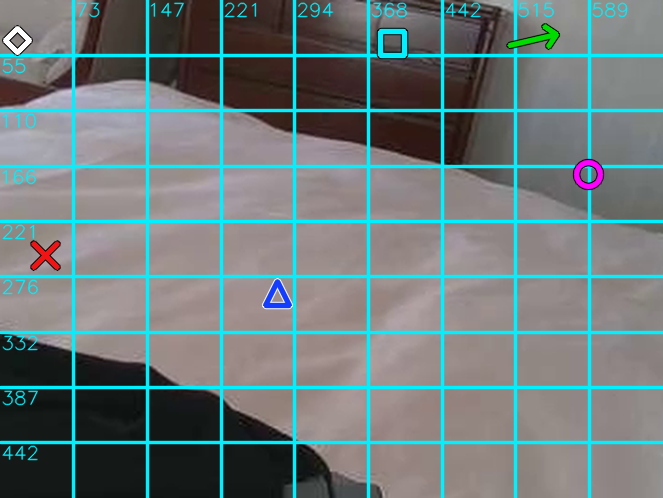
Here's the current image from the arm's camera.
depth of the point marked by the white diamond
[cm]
~310 centimeters
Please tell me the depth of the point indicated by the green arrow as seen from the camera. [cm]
~290 centimeters
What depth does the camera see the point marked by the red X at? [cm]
~58 centimeters
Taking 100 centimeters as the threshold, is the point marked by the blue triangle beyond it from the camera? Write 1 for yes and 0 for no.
0
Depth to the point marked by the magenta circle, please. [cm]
~300 centimeters
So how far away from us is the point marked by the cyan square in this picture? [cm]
~261 centimeters
